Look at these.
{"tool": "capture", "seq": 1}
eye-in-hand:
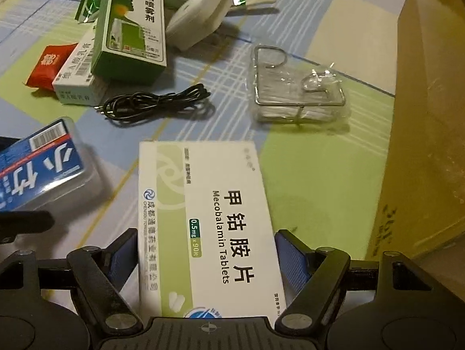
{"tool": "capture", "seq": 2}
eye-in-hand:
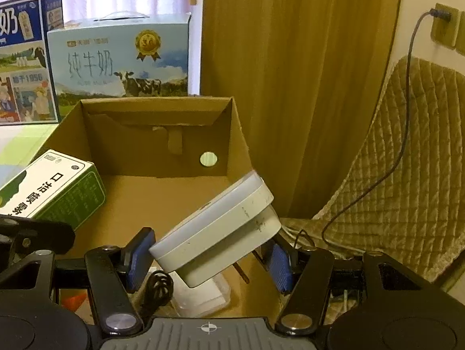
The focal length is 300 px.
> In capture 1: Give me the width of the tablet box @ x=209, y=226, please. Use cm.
6.0 cm
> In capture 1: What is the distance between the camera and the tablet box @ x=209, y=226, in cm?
13.0 cm
